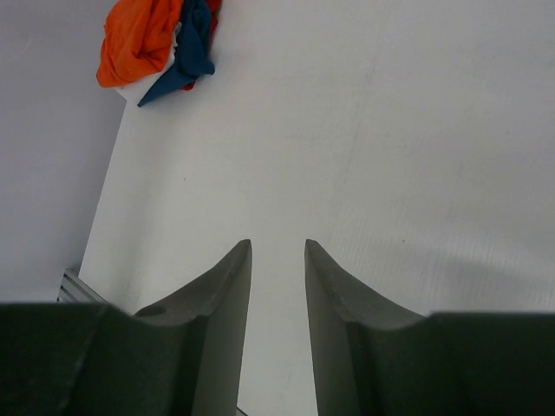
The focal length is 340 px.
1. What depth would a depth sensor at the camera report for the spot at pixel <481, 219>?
31.3 cm
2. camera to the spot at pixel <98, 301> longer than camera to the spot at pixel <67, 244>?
No
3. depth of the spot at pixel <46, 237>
74.6 cm
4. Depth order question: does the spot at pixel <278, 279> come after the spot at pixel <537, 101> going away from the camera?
Yes
